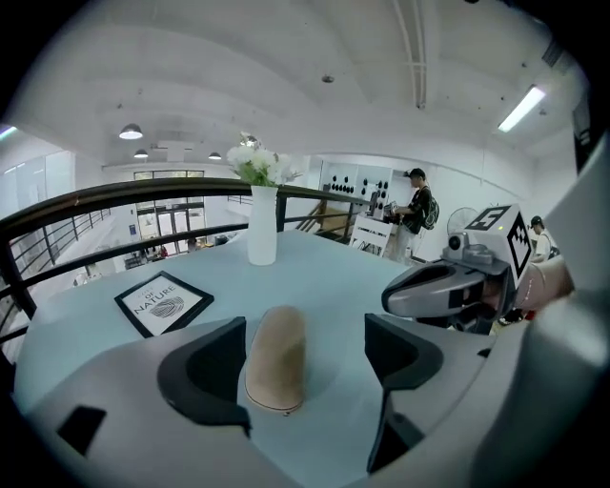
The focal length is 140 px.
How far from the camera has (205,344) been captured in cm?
4.3

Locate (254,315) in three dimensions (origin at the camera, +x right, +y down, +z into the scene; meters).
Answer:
(-0.099, 0.143, 0.261)

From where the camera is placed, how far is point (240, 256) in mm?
473

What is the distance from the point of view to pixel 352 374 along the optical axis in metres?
0.173

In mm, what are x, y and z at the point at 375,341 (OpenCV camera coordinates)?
(40, 55, 67)

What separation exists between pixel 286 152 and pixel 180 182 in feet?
14.789

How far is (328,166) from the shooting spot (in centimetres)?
486.8

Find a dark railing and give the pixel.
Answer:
[114, 194]

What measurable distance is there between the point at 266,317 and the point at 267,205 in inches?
11.78

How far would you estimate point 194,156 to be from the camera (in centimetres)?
397.3

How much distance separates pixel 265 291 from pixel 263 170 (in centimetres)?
29.3

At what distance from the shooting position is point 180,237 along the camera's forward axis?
0.495 meters

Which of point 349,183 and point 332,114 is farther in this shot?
point 349,183

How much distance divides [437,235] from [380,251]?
10.502 feet

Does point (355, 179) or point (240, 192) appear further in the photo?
point (355, 179)

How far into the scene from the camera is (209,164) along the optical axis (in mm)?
4676

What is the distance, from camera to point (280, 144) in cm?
399.2

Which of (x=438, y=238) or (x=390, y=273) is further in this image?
(x=438, y=238)
